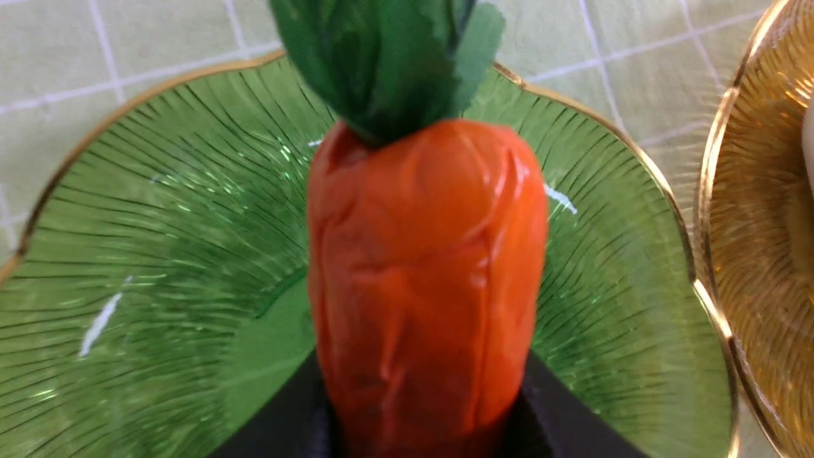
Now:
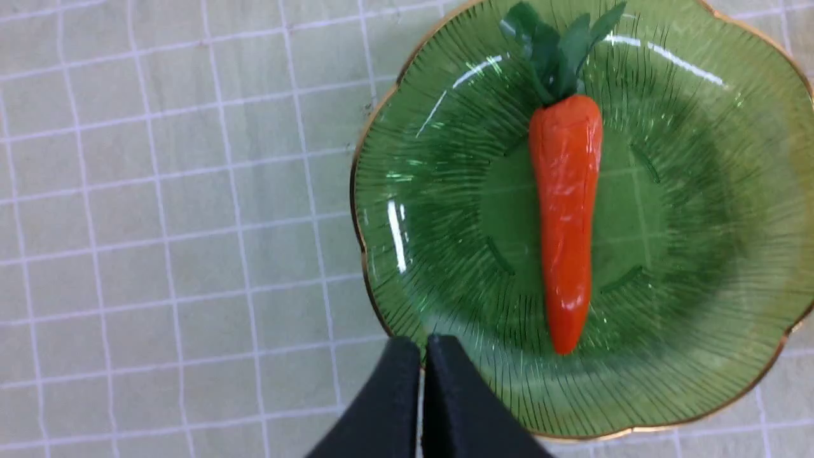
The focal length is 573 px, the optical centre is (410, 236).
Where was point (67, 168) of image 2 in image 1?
out of view
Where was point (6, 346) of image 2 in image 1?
out of view
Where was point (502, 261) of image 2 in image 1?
out of view
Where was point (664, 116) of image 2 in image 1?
hidden
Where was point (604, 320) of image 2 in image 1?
out of view
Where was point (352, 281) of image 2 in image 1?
out of view
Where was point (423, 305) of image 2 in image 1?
out of view
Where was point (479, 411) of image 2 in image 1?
on the gripper
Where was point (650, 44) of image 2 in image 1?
hidden
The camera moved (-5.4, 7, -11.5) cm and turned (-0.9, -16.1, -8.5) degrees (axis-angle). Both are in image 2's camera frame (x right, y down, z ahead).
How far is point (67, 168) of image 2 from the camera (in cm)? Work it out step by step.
Match in image 1: out of view, so can't triangulate
Estimated depth ≈ 36.5 cm
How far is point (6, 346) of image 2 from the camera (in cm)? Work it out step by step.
Match in image 1: out of view, so can't triangulate
Estimated depth ≈ 36.7 cm
